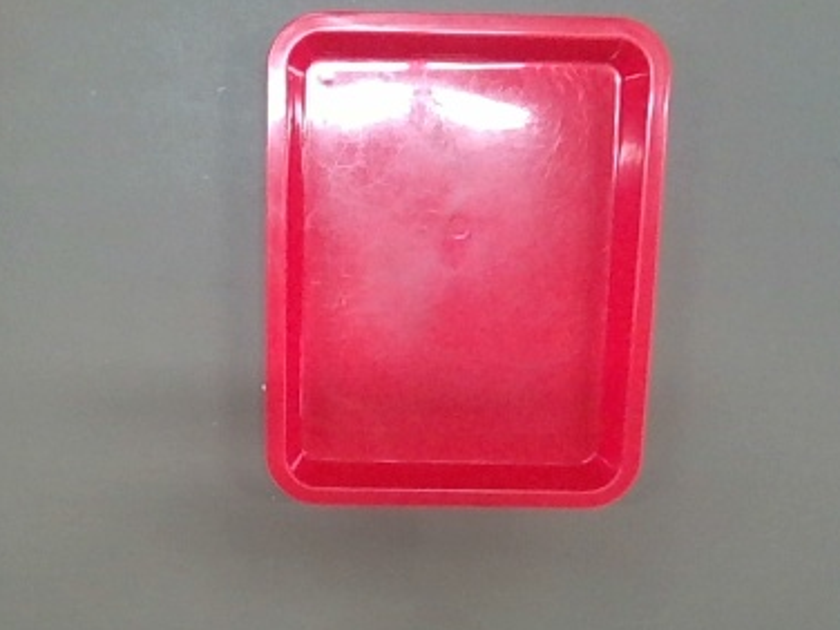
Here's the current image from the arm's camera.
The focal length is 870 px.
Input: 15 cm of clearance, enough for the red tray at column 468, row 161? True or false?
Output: False.
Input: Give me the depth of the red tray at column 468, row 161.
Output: 601 mm.
